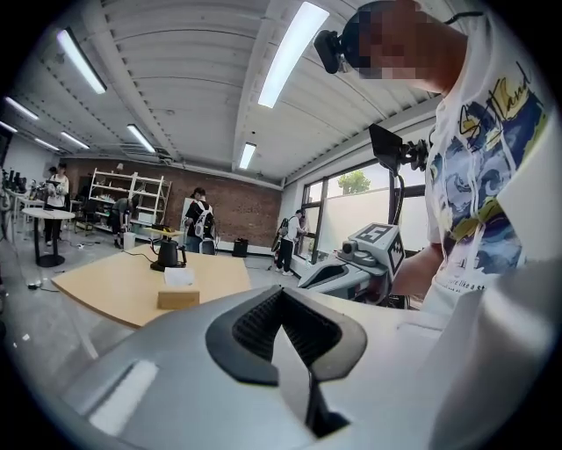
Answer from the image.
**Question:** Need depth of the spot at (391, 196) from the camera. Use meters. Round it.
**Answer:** I'd estimate 1.56m.

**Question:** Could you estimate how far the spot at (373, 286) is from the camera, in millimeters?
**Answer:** It's 160mm away.

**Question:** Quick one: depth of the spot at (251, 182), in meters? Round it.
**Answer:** About 4.32m.

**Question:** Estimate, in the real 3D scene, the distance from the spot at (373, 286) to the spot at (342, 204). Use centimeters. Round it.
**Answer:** Around 275cm.

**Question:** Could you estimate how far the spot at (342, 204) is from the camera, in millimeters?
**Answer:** It's 2608mm away.

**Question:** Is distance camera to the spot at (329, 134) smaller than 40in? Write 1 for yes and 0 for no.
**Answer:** 0

